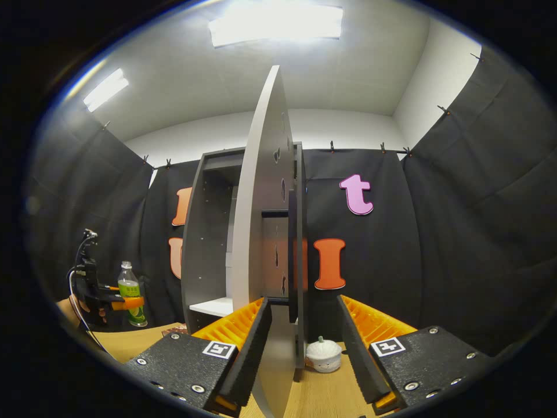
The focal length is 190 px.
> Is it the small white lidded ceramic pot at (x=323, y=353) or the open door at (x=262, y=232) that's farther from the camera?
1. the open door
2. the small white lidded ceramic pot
2
